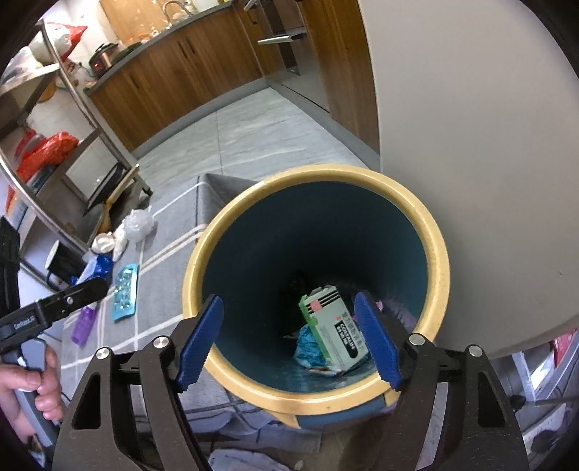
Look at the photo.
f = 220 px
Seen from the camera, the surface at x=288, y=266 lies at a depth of 37 cm.
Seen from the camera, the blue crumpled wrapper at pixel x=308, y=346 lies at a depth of 32 cm.
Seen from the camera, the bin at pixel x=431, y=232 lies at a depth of 17 cm.
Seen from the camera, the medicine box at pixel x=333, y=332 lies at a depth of 31 cm.
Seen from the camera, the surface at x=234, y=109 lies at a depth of 129 cm.
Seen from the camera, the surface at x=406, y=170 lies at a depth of 23 cm.
